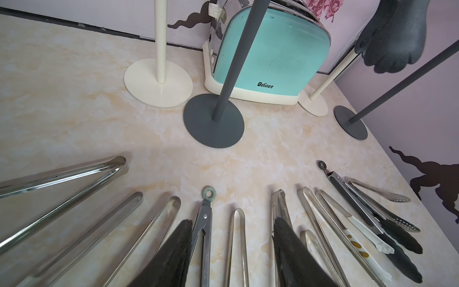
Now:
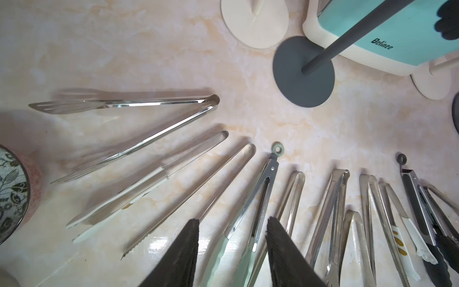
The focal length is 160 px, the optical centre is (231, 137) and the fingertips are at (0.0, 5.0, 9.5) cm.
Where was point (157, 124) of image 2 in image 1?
[36, 213]
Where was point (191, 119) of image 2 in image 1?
[87, 191]
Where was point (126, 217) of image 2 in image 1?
out of view
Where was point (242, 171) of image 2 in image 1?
[168, 235]
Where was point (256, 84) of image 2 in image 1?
[172, 137]
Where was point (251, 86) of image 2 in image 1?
[166, 140]
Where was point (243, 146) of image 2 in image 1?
[165, 203]
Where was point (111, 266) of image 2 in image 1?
out of view
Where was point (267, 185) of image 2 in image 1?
[204, 239]
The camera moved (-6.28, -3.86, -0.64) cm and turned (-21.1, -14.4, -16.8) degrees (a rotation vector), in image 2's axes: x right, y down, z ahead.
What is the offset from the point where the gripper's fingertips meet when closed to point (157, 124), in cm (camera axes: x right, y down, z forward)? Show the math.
In image 1: (36, 213)
Lens distortion: small
With the camera's turn undone = (36, 213) rotated by (21.1, 14.4, 16.8) degrees = (115, 102)
Parallax in x = 115 - 157 = -42 px
Pixels from centre = 115 - 231 = -116 px
Depth = (focal length × move right - pixels from centre × move ahead) / parallax = (160 × (-6.28) - (-116) × (-0.64)) / (-42) = (-1004.8 - 74.24) / (-42) = -1079.04 / (-42) = 25.7 cm
Right of the camera ≈ -11.9 cm
Down from the camera ≈ -1.9 cm
From the fingertips = (right, down, depth) - fingertips = (-11.9, -1.9, 25.7) - (0.0, 5.0, 9.5) = (-11.9, -6.9, 16.2) cm
Is that point where the fingertips would close? no
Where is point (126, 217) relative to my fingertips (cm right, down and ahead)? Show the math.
In image 1: out of view, so can't triangulate
Estimated depth ≈ 23.6 cm
Right of the camera ≈ -15.5 cm
Down from the camera ≈ 11.1 cm
From the fingertips = (right, down, depth) - fingertips = (-15.5, 11.1, 23.6) - (0.0, 5.0, 9.5) = (-15.5, 6.1, 14.1) cm
Is that point where the fingertips would close? no
